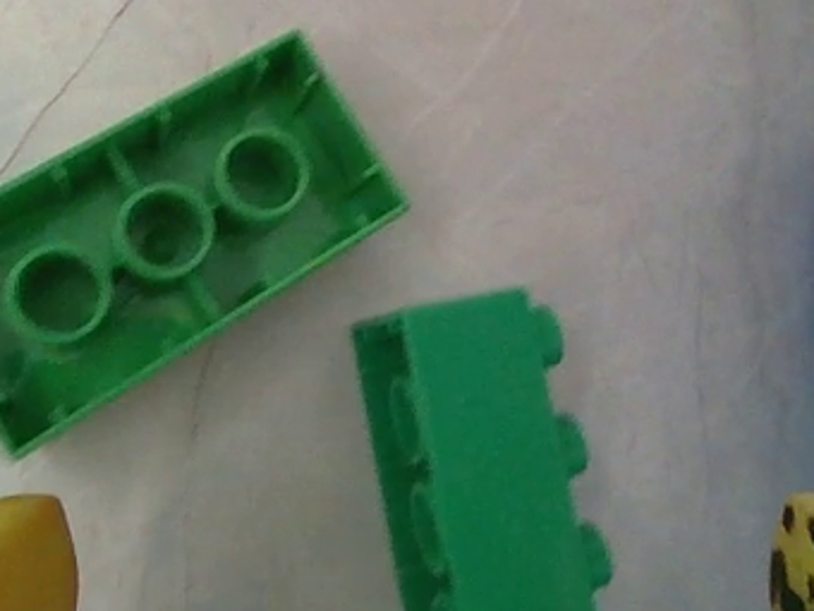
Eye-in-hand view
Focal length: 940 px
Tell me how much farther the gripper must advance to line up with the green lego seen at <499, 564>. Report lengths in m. 0.022 m or so.
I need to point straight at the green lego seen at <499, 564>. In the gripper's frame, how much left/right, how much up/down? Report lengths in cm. It's 1.0 cm to the right and 2.6 cm down.
